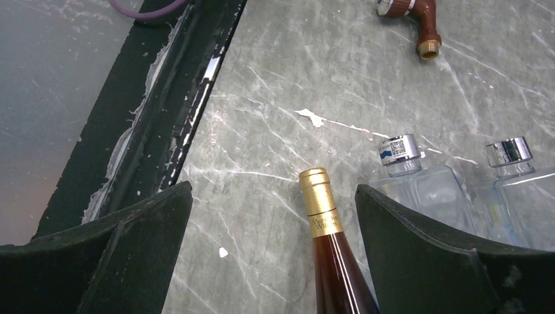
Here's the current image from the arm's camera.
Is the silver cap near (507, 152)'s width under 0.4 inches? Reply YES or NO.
NO
